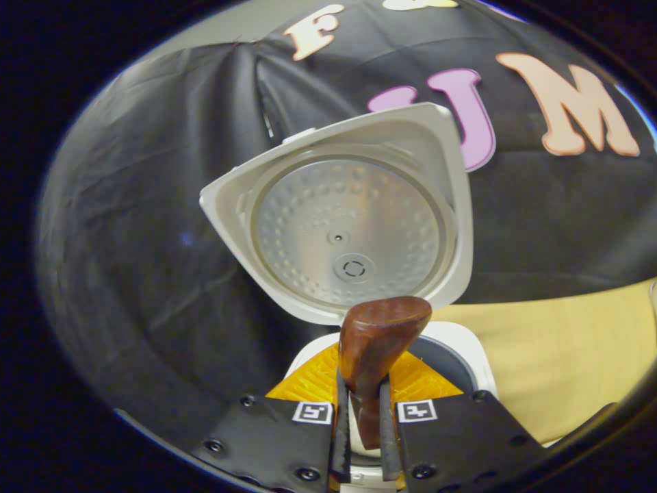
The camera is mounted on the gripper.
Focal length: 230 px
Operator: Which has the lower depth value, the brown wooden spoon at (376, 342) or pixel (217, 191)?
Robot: The brown wooden spoon at (376, 342)
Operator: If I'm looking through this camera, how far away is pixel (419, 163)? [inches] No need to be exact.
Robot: 5 inches
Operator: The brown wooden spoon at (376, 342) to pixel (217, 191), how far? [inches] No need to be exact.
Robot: 7 inches
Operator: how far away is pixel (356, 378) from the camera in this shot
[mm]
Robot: 83 millimeters
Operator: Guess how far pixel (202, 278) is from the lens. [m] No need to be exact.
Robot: 0.62 meters
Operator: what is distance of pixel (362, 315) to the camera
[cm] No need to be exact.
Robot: 8 centimeters
